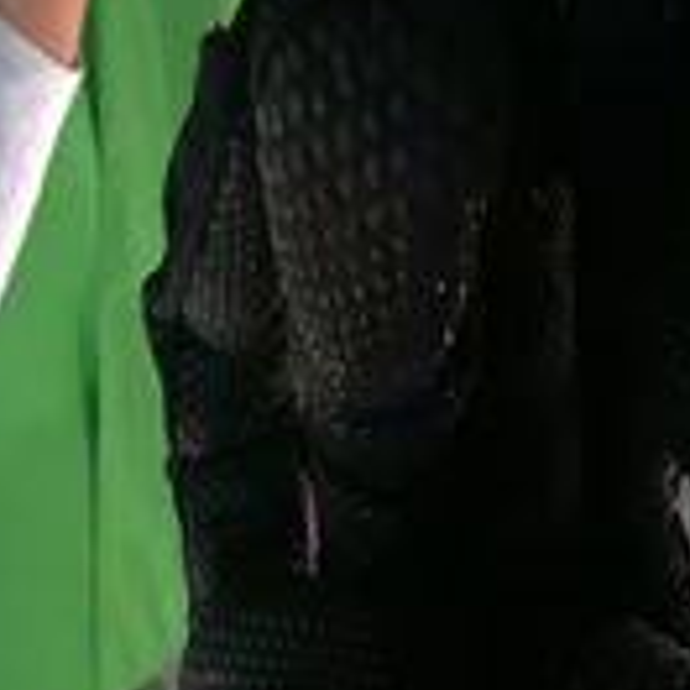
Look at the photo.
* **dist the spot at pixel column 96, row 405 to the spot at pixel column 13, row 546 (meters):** 0.21
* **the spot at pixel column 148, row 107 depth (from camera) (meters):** 1.29
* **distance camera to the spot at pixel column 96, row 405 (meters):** 1.33
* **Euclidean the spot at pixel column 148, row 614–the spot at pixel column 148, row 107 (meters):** 0.65
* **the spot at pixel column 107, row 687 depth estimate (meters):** 1.43
